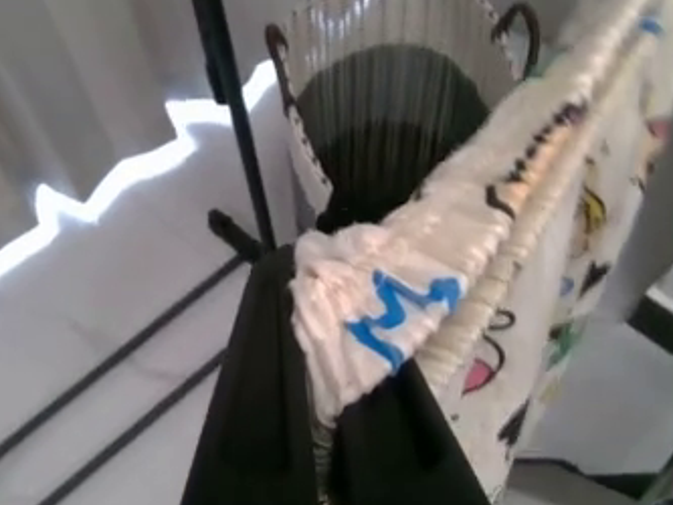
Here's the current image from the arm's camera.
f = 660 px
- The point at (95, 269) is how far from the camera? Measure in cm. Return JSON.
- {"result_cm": 127.3}
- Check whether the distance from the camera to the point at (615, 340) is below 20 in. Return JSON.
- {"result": false}
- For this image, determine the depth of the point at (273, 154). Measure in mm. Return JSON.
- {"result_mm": 1457}
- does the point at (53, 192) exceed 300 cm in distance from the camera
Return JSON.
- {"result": false}
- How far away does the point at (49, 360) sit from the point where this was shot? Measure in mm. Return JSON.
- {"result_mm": 1154}
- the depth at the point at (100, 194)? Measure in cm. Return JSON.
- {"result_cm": 137.8}
